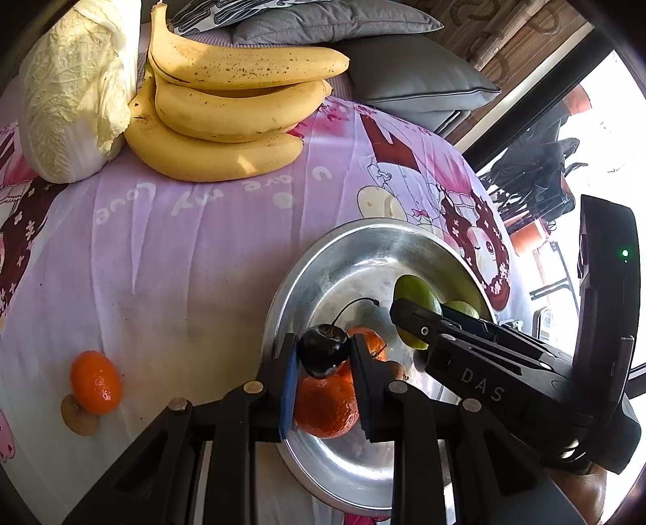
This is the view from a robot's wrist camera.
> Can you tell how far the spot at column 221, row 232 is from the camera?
16.6 cm
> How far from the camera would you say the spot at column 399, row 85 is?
32.1 cm
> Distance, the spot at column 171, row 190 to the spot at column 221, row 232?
6.0 cm
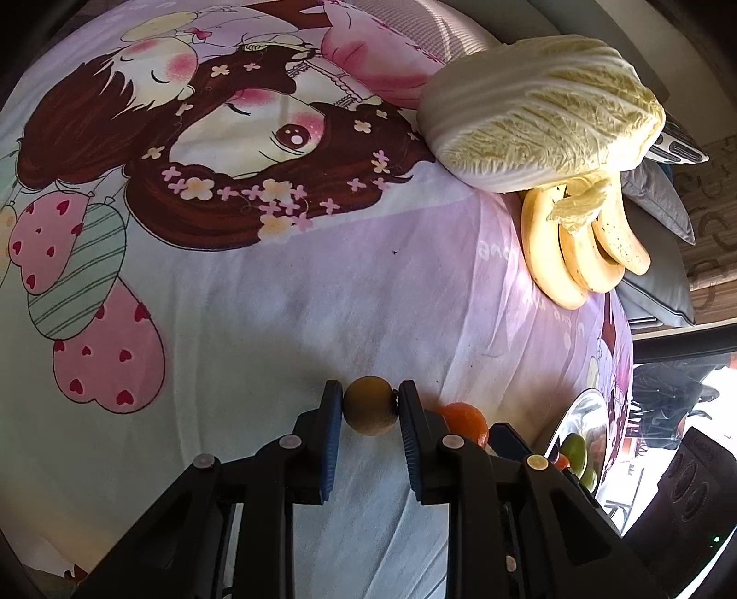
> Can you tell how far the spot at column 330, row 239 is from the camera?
14.0 cm
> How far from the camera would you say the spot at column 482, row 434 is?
13.4 cm
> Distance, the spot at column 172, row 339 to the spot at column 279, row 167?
10.2 cm
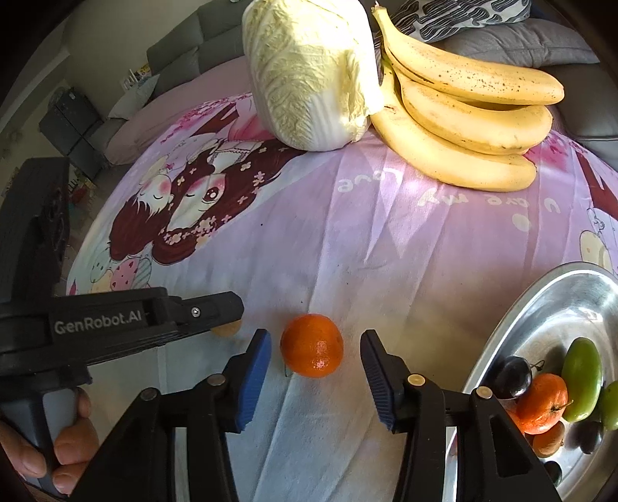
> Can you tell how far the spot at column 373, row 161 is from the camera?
18.7 cm
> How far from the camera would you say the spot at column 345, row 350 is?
13.7 cm
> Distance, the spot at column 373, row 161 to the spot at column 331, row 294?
12.4 cm
